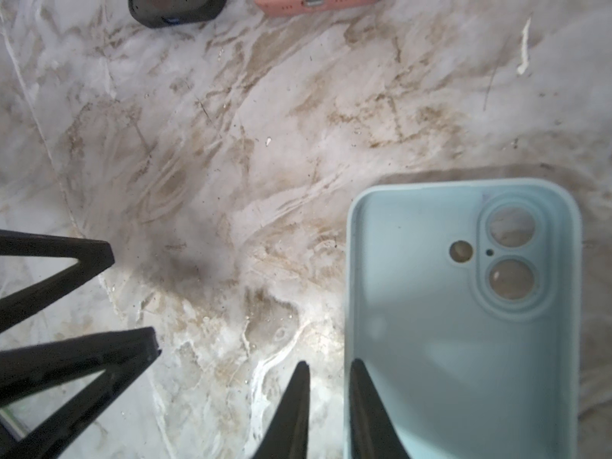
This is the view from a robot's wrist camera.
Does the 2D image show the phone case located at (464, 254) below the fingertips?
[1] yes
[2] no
2
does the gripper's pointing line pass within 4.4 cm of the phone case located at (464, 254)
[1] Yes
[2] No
2
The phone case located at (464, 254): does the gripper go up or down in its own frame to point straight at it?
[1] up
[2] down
1
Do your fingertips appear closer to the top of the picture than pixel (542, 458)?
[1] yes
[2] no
1
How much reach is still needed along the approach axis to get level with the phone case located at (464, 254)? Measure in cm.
2.1 cm
